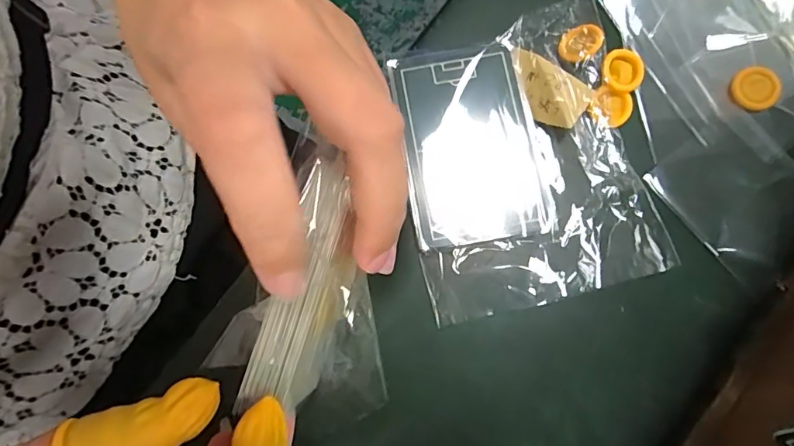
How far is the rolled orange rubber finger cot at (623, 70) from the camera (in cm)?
22.2
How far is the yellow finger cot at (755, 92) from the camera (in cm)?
22.0
